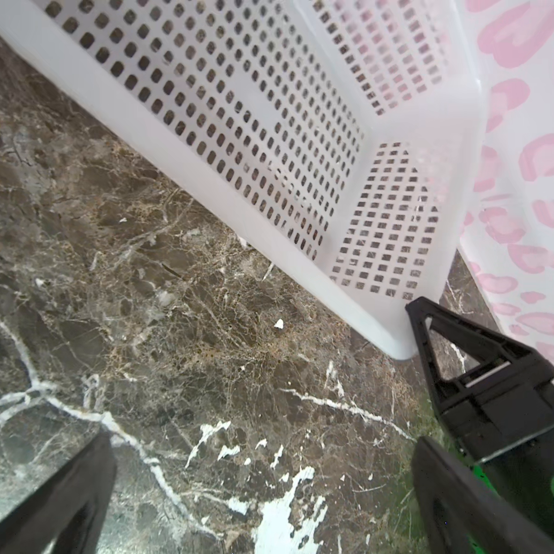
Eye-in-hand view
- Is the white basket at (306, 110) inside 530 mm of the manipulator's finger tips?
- yes
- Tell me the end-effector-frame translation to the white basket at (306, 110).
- 47 mm right, then 87 mm up, then 260 mm forward
